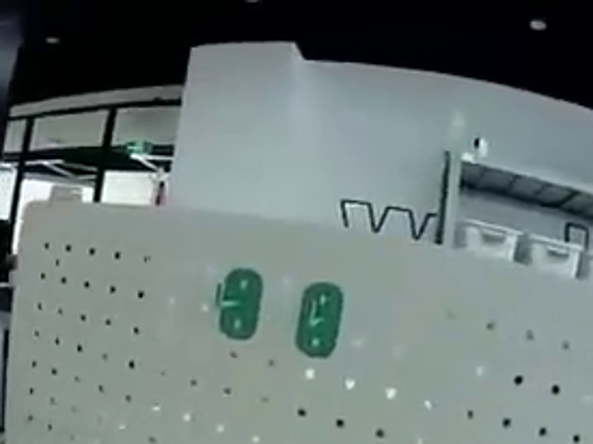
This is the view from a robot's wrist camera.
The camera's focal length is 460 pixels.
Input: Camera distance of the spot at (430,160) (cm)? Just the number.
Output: 272.1
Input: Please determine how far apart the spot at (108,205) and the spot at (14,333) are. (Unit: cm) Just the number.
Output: 15.2
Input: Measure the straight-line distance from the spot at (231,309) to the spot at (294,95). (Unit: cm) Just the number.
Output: 280.3
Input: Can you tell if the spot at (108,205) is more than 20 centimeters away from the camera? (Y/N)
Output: Y
